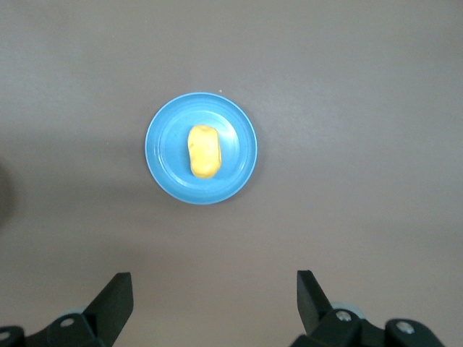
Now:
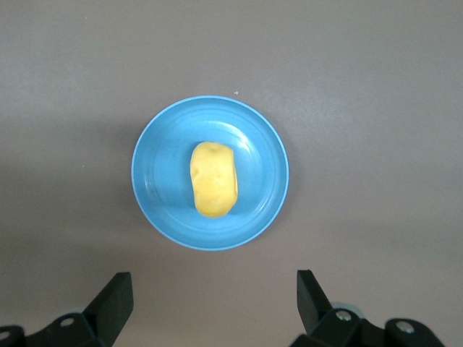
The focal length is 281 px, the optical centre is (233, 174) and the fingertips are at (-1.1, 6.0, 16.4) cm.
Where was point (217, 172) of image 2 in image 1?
[207, 145]
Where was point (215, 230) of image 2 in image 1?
[205, 190]
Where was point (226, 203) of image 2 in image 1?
[213, 167]
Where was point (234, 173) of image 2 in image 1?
[218, 147]
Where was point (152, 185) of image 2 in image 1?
[159, 156]
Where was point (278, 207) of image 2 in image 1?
[250, 172]
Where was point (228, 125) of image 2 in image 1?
[215, 114]
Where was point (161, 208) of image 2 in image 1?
[165, 172]
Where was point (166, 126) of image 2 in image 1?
[170, 114]
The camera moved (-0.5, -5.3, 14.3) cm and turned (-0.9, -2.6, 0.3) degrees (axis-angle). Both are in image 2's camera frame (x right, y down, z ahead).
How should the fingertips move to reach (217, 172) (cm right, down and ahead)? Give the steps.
In image 1: (207, 145)
Lens distortion: small
Corrected for the turn = (207, 145) rotated by (0.9, 2.6, -0.3) degrees = (220, 141)
Parallax in y = 141 - 172 = -31 px
Pixels from centre = 141 - 174 = -33 px
Depth = (focal length * move down - pixels from centre * move ahead) / parallax = (281 * (-5.3) - (-33) * 14.3) / (-31) = (-1489.3 - (-471.9)) / (-31) = -1017.4 / (-31) = 32.8 cm
Right of the camera = (x - centre x) * depth / focal length = (217 - 233) * 32.8 / 281 = -1.9 cm
Down from the camera = (y - centre y) * depth / focal length = (172 - 174) * 32.8 / 281 = -0.2 cm
From the fingertips = (right, down, depth) - fingertips = (-1.9, -0.2, 32.8) - (-1.1, 6.0, 16.4) = (-0.8, -6.2, 16.4) cm
Between the fingers? no
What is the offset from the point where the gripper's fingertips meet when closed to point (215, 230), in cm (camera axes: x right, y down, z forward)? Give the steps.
In image 1: (205, 190)
Lens distortion: small
Corrected for the turn = (205, 190) rotated by (0.9, 2.6, -0.3) degrees = (218, 186)
Parallax in y = 186 - 230 = -44 px
Pixels from centre = 186 - 174 = 12 px
Depth = (focal length * move down - pixels from centre * move ahead) / parallax = (281 * (-5.3) - 12 * 14.3) / (-44) = (-1489.3 - 171.6) / (-44) = -1660.9 / (-44) = 37.7 cm
Right of the camera = (x - centre x) * depth / focal length = (215 - 233) * 37.7 / 281 = -2.4 cm
Down from the camera = (y - centre y) * depth / focal length = (230 - 174) * 37.7 / 281 = 7.5 cm
From the fingertips = (right, down, depth) - fingertips = (-2.4, 7.5, 37.7) - (-1.1, 6.0, 16.4) = (-1.3, 1.5, 21.3) cm
Between the fingers? no
